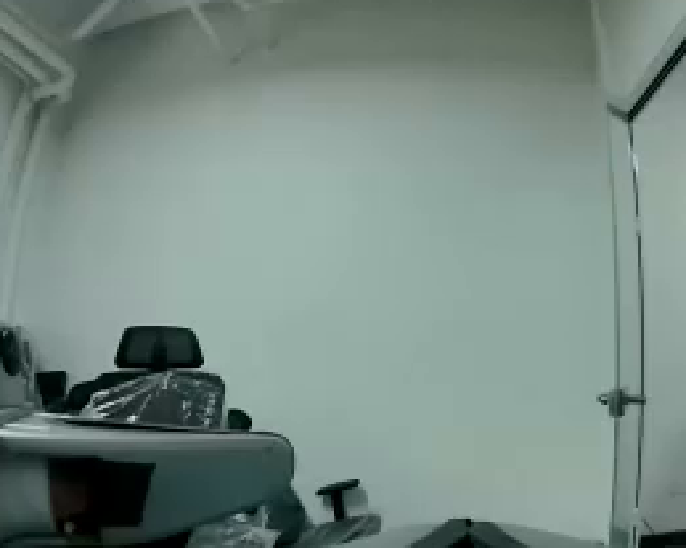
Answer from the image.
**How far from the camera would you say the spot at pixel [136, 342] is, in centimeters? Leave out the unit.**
142.4

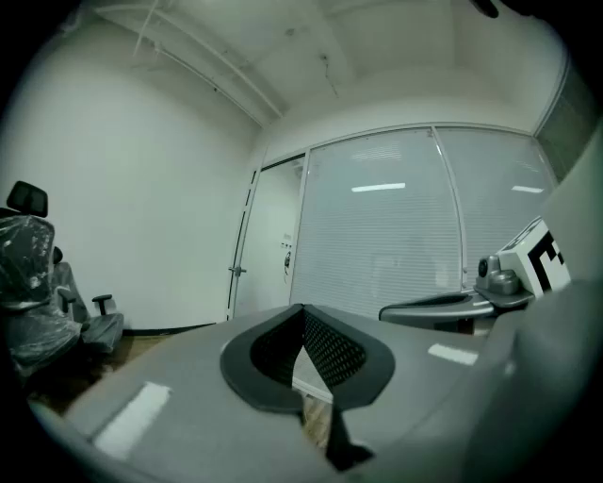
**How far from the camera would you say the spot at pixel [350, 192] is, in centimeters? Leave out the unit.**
100.9

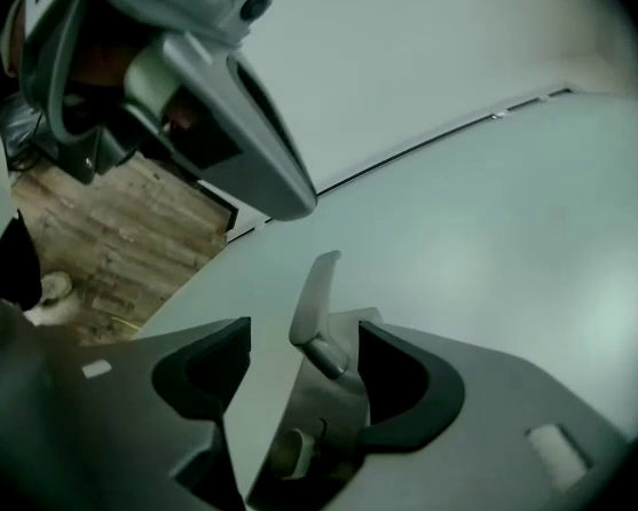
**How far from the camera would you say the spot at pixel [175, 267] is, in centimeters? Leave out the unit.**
76.0

